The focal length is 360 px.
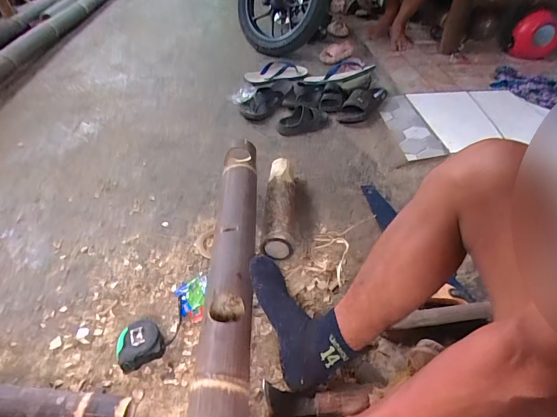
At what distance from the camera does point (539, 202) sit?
1.290ft

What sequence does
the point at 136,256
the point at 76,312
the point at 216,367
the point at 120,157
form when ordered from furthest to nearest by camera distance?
the point at 120,157
the point at 136,256
the point at 76,312
the point at 216,367

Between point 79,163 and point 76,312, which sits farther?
point 79,163

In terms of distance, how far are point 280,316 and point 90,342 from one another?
38.6cm

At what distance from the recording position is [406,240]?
47.6cm

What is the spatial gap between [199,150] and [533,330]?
130.2 cm

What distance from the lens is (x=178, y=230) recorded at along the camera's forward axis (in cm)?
93.6

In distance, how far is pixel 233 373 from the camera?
511mm

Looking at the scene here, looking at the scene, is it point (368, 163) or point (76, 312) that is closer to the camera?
point (76, 312)

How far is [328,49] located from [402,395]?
1.505 meters

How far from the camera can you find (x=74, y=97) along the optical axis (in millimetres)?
1501

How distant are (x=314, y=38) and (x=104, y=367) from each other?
1.619 m

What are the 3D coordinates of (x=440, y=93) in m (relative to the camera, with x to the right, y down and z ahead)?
(0.567, -0.401, 1.254)

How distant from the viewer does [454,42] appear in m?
1.609

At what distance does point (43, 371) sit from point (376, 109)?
1.150 m

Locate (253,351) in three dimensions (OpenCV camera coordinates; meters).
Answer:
(-0.047, 0.268, 0.672)

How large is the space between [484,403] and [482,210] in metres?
0.201

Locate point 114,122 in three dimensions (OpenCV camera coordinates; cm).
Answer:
(-66.5, -34.8, 145.3)

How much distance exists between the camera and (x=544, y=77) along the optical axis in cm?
127.7

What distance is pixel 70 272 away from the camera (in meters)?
0.804

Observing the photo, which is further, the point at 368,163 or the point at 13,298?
the point at 368,163

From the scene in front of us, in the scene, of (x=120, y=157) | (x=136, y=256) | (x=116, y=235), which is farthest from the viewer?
(x=120, y=157)

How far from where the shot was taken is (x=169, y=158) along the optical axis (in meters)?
1.331
